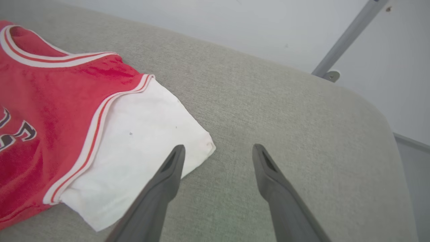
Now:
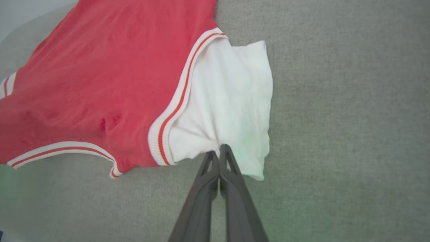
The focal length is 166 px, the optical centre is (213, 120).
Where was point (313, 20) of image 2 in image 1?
[271, 145]
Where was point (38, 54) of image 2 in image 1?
out of view
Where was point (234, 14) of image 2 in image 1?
[209, 113]
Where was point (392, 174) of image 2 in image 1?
out of view
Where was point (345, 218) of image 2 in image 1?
out of view
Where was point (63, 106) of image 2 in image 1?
out of view
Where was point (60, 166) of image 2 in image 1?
out of view
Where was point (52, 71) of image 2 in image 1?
out of view
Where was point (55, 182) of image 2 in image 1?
out of view
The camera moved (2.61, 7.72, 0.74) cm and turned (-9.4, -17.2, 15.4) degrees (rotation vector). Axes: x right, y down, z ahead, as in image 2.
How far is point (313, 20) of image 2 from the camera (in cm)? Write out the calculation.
Same point in image 1: (271, 145)
Lens distortion: small
Without the rotation = (271, 145) rotated by (9.4, 17.2, -15.4) degrees = (337, 93)
Disparity in y = 93 - 20 = 73 px
Pixels from centre = 93 - 120 = -27 px
Depth = (focal length × move down - pixels from centre × move ahead) / disparity = (166 × 7.72 - (-27) × 0.74) / 73 = (1281.52 - (-19.98)) / 73 = 1301.5 / 73 = 17.8 cm
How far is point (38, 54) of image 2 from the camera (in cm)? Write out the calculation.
Same point in image 1: out of view, so can't triangulate
Estimated depth ≈ 28.2 cm
